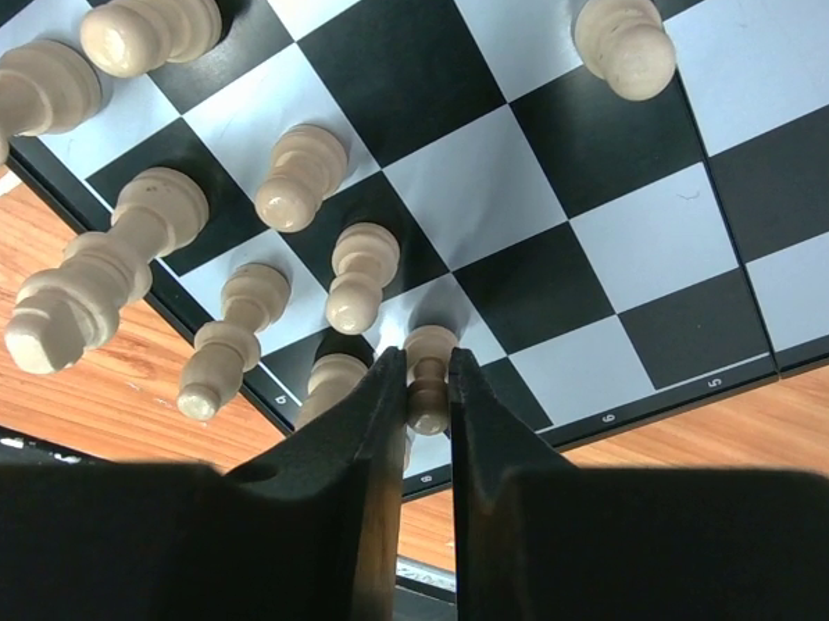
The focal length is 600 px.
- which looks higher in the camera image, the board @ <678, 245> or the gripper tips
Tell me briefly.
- In the camera image, the board @ <678, 245> appears higher than the gripper tips.
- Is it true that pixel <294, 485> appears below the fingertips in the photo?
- Yes.
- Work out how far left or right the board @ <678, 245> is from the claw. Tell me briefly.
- Just about 0.060 m to the right.
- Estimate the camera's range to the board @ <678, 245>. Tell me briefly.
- 0.143 m, roughly.
